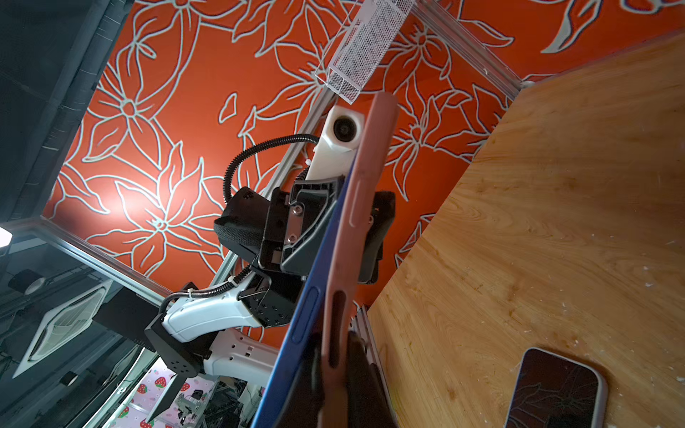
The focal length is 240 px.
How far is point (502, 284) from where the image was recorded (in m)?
0.380

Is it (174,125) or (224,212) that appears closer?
(224,212)

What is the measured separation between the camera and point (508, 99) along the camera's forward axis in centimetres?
68.1

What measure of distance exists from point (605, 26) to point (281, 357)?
0.702 metres

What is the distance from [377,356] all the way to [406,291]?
0.155 metres

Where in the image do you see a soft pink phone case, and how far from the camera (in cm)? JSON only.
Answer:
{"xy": [361, 193], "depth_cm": 8.6}

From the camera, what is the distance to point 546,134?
1.536 feet

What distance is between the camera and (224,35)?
2.032 ft

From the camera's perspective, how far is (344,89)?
61.4 cm

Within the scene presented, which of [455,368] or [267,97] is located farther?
[267,97]

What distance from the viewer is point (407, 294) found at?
584 mm

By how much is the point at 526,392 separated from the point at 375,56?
0.632 metres

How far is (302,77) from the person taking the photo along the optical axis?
64.7 cm

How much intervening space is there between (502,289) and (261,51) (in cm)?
72.5

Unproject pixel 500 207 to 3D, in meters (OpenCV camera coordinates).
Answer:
(0.326, 0.001, 0.471)

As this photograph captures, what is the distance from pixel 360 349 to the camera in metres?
0.081

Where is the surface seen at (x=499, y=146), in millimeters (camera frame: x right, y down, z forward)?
(398, -138, 578)

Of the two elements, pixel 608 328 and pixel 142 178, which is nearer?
pixel 608 328
